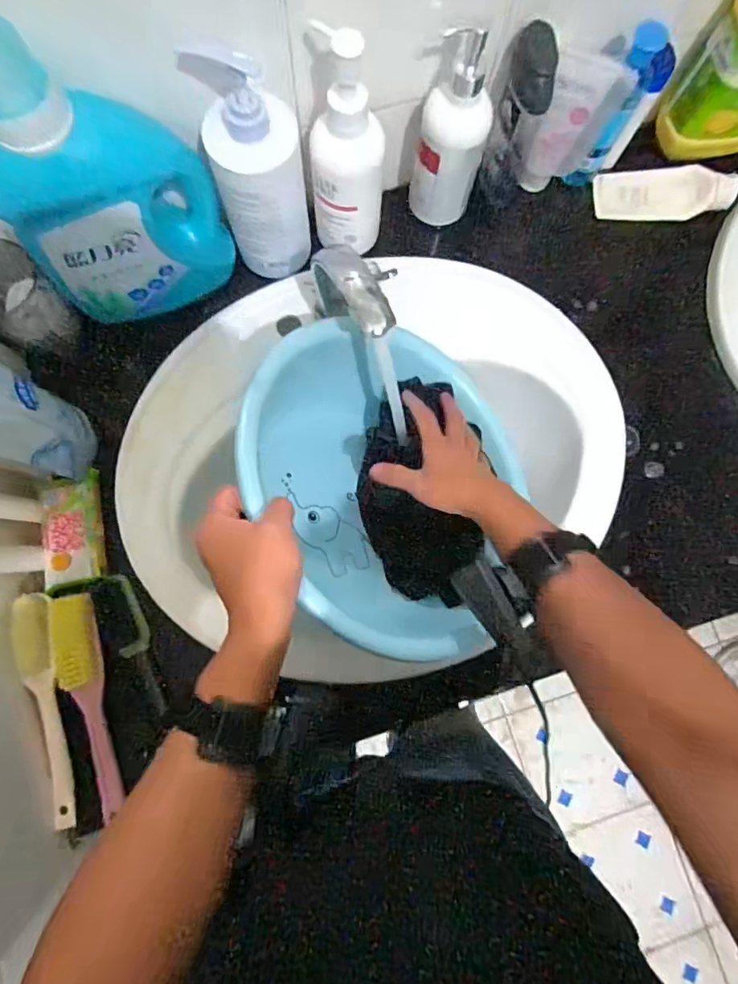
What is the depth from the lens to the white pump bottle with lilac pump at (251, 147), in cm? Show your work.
Edge pixels: (219, 44), (293, 274)
True span parallel to the image plane: about 22.6 cm
Span in the image = sqrt((293 - 219)^2 + (274 - 44)^2) = 242 px
Focal length: about 510 px
Distance from the camera = focal length * true span / span in the image = 510 * 22.6 / 242 = 47.6 cm
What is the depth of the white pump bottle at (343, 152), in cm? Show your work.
Edge pixels: (348, 27), (348, 248)
True span parallel to the image plane: about 20.8 cm
Span in the image = 248 - 27 = 221 px
Distance from the camera = focal length * true span / span in the image = 510 * 20.8 / 221 = 48.0 cm
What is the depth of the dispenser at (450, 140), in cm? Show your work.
Edge pixels: (475, 27), (434, 227)
True span parallel to the image plane: about 20.0 cm
Span in the image = sqrt((475 - 434)^2 + (227 - 27)^2) = 204 px
Distance from the camera = focal length * true span / span in the image = 510 * 20.0 / 204 = 50.0 cm
